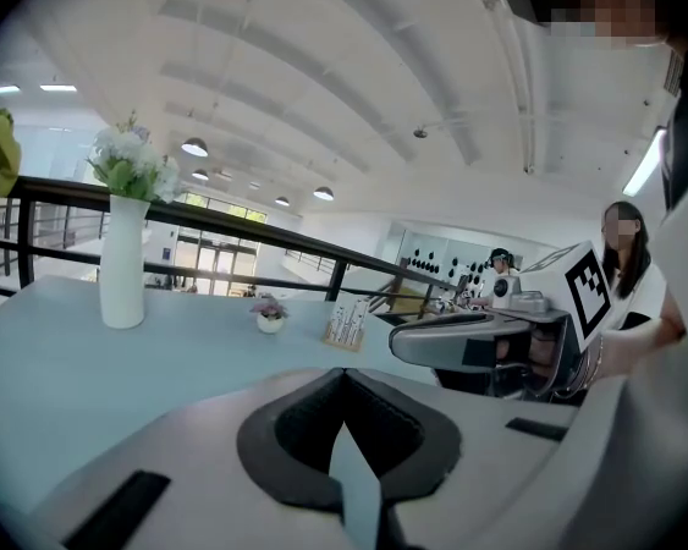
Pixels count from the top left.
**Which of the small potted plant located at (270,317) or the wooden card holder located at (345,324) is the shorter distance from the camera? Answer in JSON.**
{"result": "small potted plant"}

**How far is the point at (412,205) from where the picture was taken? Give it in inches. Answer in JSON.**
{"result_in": 158.1}

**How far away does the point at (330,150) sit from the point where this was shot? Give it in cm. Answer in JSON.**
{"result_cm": 423.3}

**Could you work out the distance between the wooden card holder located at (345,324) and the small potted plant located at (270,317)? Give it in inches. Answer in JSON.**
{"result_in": 7.6}

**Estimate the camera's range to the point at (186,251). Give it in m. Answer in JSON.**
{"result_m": 4.721}

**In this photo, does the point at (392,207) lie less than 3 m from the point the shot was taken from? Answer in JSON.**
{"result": false}

